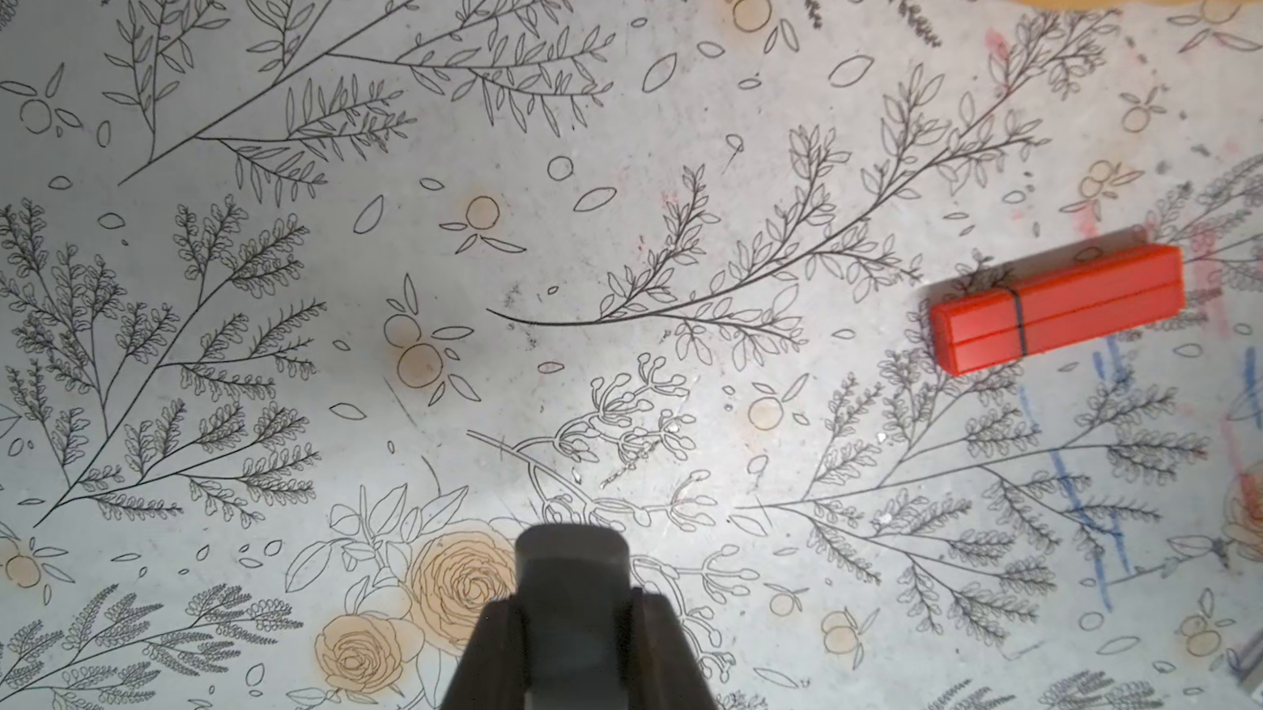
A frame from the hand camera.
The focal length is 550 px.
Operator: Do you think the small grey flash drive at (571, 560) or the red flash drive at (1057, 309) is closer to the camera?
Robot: the small grey flash drive
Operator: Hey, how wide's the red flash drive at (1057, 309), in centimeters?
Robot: 1.7cm
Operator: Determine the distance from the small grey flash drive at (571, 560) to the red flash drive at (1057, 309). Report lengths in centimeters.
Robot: 13.0cm
